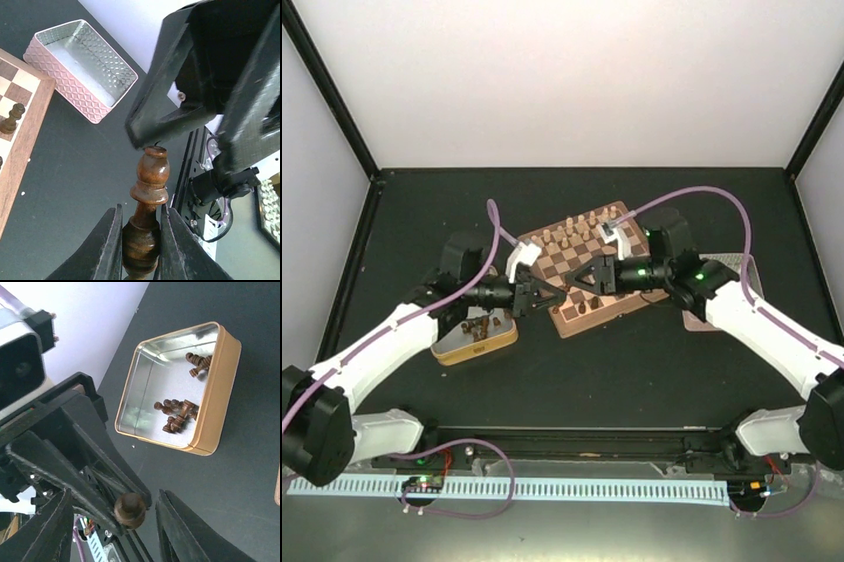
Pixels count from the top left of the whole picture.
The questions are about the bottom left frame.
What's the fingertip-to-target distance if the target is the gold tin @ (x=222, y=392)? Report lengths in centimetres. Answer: ~27.4 centimetres.
